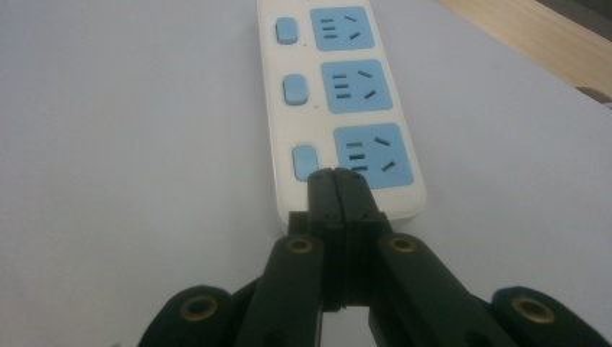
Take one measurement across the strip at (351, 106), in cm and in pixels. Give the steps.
Physical size ≈ 7.2 cm
Opposite edges: (267, 115), (400, 102)
Size in the image = √((400 - 267)² + (115 - 102)²) = 134 px
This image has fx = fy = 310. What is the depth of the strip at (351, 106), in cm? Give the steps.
Distance = focal length × physical size / size in the image = 310 × 7.2 / 134 = 16.7 cm
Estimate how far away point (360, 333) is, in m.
0.150
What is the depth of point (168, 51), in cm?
21.0
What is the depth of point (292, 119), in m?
0.161
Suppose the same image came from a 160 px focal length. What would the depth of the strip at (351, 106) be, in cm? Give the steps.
Distance = focal length × physical size / size in the image = 160 × 7.2 / 134 = 8.6 cm
